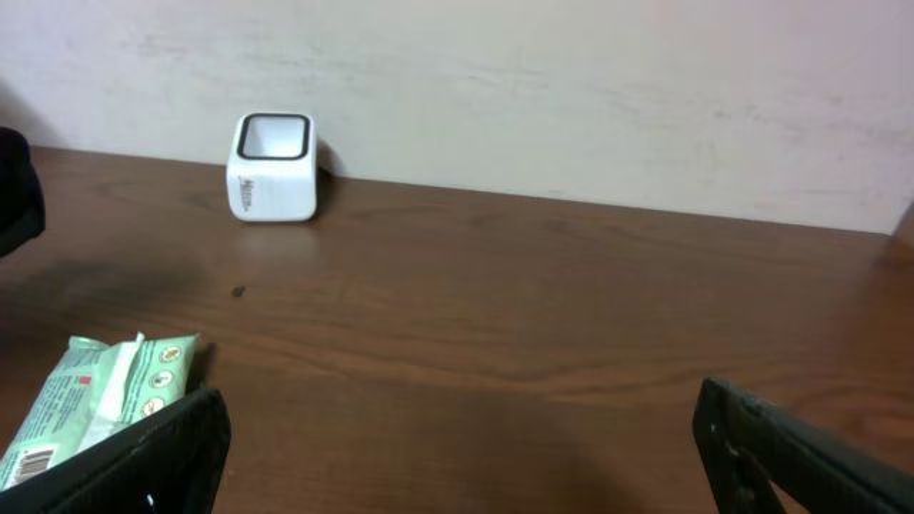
1. Looking at this image, would you say the barcode located at (36, 461) sits within 10 centimeters of the gripper's fingertips in a direct line?
[A] Yes [B] No
B
2. Should the barcode located at (36, 461) go down or up in the frame in order to reach the green packet located at (116, 383)?
[A] down [B] up
B
3. What lateral direction in this image must the green packet located at (116, 383) travel to become aligned with the gripper?
[A] right [B] left
A
